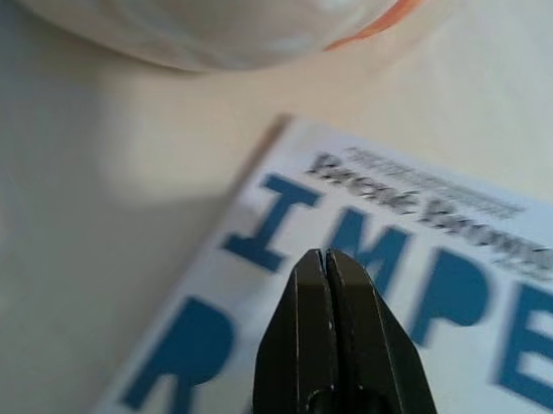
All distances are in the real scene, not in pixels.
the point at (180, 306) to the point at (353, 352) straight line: 3.2 inches.
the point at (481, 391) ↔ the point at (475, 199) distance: 3.2 inches.
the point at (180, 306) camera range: 5.3 inches.
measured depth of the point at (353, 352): 2.7 inches.
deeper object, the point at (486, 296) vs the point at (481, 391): The point at (486, 296).
